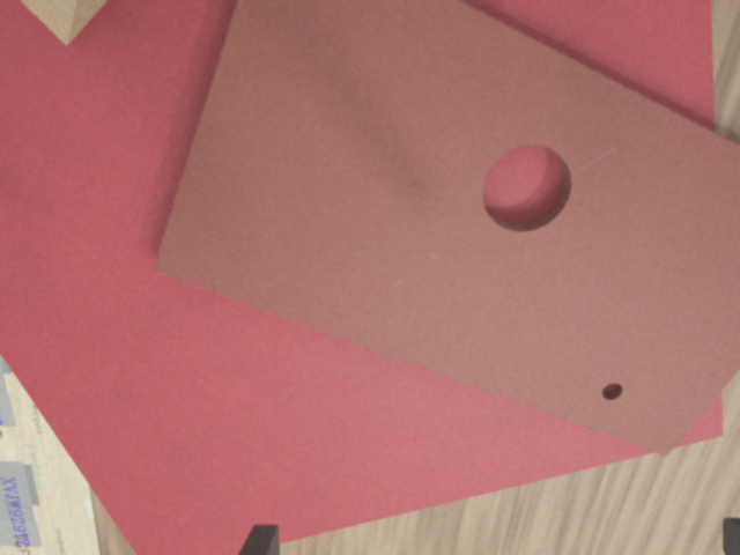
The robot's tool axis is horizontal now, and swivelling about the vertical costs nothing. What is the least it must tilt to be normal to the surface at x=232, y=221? 90 degrees
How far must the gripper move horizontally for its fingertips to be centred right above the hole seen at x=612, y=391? 6.7 cm
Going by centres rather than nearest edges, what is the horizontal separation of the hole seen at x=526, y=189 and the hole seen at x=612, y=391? 9.0 cm
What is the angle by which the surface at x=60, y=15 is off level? 47 degrees
